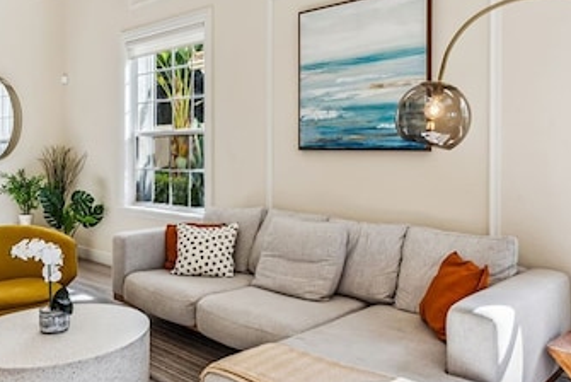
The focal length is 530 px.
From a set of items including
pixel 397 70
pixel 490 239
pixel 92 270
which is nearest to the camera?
pixel 490 239

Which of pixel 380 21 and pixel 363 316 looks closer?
pixel 363 316

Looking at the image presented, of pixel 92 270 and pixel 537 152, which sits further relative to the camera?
pixel 92 270

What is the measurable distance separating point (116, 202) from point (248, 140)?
2042 millimetres

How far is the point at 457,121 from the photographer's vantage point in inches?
85.7

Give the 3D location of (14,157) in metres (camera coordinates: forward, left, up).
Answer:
(5.99, 3.15, 0.39)

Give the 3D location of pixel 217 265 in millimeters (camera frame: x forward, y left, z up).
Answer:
(3694, 480, -510)

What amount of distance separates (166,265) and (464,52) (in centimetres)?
248

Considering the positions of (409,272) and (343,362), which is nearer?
(343,362)

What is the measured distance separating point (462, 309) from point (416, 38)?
1.80m

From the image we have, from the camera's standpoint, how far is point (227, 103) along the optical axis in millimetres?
4439

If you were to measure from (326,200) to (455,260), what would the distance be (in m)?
1.30

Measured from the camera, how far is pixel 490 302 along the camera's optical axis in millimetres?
2162

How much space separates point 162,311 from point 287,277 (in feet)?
2.75

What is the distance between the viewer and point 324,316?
9.36ft

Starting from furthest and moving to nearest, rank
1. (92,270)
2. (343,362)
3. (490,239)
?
(92,270), (490,239), (343,362)

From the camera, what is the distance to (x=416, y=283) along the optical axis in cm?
292

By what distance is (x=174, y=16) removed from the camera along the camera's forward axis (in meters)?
4.82

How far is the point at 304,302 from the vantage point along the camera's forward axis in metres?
3.08

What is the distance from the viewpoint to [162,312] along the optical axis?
3398 mm

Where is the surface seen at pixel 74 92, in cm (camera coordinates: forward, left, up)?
(615, 253, 117)

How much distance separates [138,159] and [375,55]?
10.1 ft

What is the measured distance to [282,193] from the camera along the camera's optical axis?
408 centimetres
